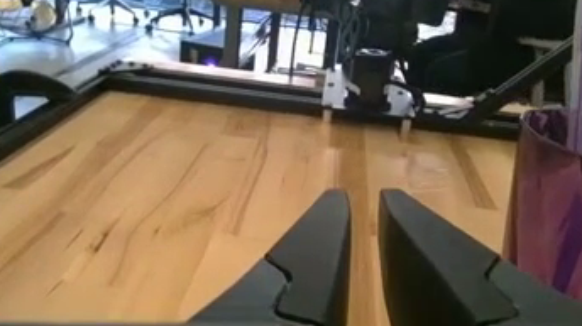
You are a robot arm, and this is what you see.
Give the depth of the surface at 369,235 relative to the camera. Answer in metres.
0.490 metres
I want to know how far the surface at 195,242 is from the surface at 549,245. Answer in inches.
10.9 inches
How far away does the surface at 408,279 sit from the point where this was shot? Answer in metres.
0.085 metres
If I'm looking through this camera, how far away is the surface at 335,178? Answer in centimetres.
59.2 centimetres
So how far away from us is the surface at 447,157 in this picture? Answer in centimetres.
67.2 centimetres
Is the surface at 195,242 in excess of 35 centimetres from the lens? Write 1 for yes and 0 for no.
1
